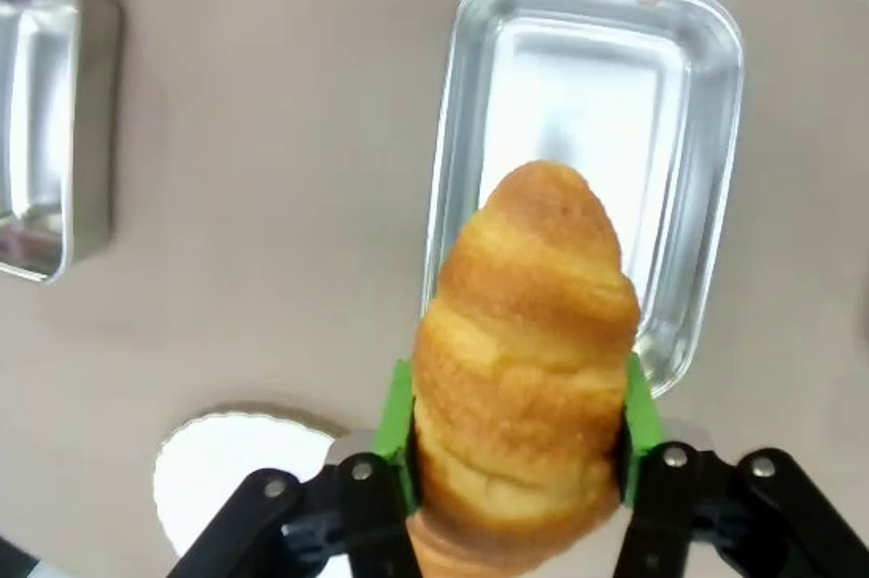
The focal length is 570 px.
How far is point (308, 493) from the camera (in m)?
0.106
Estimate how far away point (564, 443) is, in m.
0.121
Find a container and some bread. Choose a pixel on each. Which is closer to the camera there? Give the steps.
Container: at (48, 35), depth ≈ 29.5 cm
Bread: at (528, 326), depth ≈ 12.0 cm
Compare the depths: 12.0 < 29.5
Closer to the camera: bread
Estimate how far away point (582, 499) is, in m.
0.124
